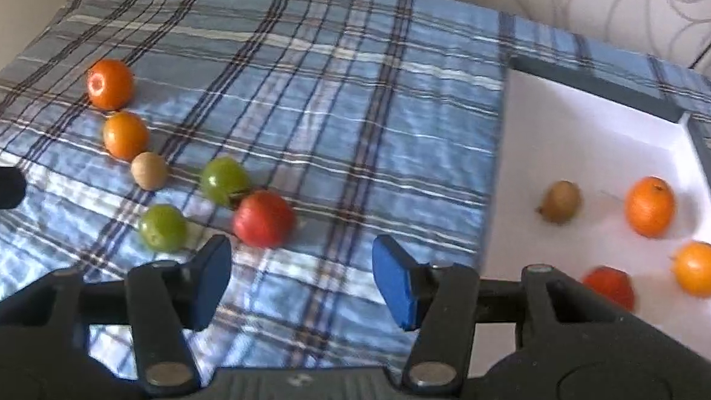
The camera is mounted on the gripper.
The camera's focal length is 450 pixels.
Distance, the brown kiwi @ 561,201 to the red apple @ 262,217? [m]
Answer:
Around 0.167 m.
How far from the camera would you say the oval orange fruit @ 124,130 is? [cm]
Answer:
Around 27.6 cm.
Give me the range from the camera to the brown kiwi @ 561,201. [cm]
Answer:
Around 22.3 cm.
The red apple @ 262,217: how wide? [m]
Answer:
Around 0.029 m.
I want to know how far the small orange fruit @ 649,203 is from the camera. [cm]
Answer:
Around 20.7 cm.
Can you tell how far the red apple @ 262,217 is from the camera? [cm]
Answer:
Around 22.0 cm.
